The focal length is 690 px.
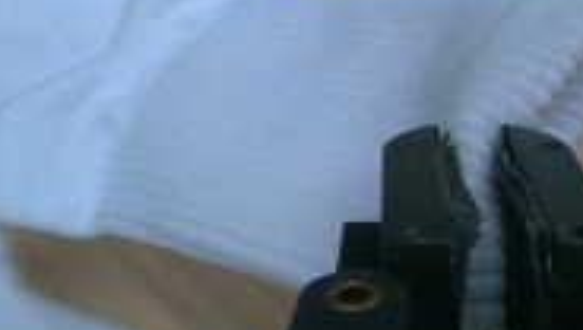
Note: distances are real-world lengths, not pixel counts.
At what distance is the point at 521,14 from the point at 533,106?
0.91 inches

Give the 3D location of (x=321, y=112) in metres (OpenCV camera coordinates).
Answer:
(0.007, -0.011, 0.148)

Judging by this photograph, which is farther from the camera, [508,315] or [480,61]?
[480,61]

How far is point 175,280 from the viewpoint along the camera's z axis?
195 mm

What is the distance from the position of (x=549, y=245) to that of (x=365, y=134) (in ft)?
0.222

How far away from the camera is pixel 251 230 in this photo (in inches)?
5.59

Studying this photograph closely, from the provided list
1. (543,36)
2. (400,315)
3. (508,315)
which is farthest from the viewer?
(543,36)

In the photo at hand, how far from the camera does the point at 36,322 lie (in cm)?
19.9

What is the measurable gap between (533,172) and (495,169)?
0.46 inches

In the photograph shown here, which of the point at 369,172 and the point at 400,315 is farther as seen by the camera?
the point at 369,172

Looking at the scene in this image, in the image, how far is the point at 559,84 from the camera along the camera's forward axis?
113 millimetres

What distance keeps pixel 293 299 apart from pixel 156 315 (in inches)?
1.44

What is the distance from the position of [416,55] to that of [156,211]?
6.6 cm

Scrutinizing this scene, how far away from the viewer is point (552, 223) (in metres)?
0.074

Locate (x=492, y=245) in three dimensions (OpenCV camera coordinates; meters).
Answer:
(0.028, 0.011, 0.091)

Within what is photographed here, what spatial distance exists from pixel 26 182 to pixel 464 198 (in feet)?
0.382

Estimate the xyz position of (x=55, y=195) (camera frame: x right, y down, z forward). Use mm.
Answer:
(-54, 7, 173)

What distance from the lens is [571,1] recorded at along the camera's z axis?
0.404ft

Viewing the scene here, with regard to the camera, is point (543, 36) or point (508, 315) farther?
point (543, 36)

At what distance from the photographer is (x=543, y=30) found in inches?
4.68

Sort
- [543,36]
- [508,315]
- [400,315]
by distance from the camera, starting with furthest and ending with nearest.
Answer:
[543,36] → [508,315] → [400,315]

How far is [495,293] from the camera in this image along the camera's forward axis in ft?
0.295

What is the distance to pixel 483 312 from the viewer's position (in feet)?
0.296
